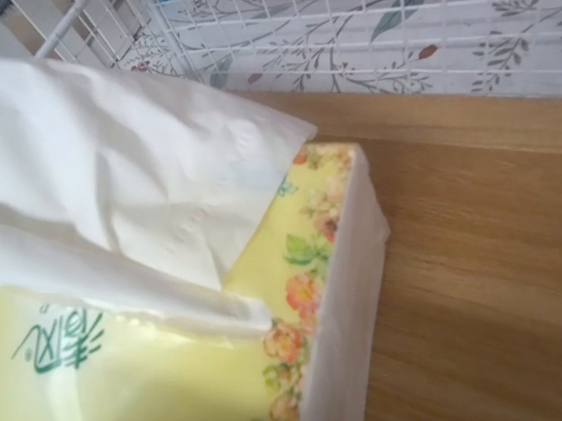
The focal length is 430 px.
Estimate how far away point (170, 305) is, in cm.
9.5
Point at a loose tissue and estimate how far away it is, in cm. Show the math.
Location: (43, 170)
Endpoints: (33, 290), (76, 64)
Size in the image = sqrt((76 - 33)^2 + (290 - 64)^2) = 230 px
True size: about 5.7 cm
Depth = focal length * true size / size in the image = 430 * 5.7 / 230 = 10.7 cm
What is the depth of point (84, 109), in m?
0.11
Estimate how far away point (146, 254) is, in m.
0.10
